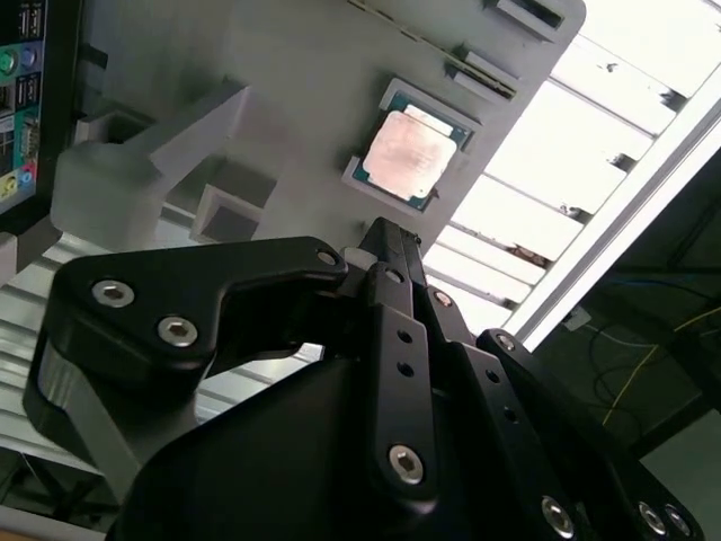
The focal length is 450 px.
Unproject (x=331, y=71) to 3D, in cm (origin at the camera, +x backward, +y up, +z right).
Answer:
(-24.2, 10.6, -1.5)

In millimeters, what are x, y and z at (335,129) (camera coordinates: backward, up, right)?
(-258, 80, -14)

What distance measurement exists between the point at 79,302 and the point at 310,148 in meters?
0.212

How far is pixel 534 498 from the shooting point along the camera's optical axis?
67 millimetres

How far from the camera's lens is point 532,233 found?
0.296 m

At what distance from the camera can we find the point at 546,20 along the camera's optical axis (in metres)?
0.209

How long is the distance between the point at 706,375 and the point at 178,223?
4.763ft

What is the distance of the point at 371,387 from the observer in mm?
77

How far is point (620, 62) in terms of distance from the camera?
24.1cm

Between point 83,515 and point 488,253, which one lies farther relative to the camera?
point 83,515

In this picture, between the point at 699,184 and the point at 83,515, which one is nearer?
the point at 699,184

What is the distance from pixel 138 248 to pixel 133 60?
0.153 meters

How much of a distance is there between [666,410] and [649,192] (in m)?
1.634

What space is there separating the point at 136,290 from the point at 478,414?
6.6 cm

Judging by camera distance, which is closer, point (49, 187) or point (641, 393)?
point (49, 187)

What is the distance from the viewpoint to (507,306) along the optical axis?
33.1 centimetres

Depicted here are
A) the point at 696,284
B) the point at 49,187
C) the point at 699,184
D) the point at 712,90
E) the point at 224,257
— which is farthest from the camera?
the point at 696,284

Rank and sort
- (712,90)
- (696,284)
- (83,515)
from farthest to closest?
(83,515) → (696,284) → (712,90)

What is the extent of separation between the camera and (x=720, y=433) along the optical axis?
4.714 feet

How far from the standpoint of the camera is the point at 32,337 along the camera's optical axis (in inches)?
14.43

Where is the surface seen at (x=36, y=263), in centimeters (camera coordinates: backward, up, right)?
(-32.4, 0.3, -23.7)

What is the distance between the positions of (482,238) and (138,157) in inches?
8.72

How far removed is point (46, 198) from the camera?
0.911 ft
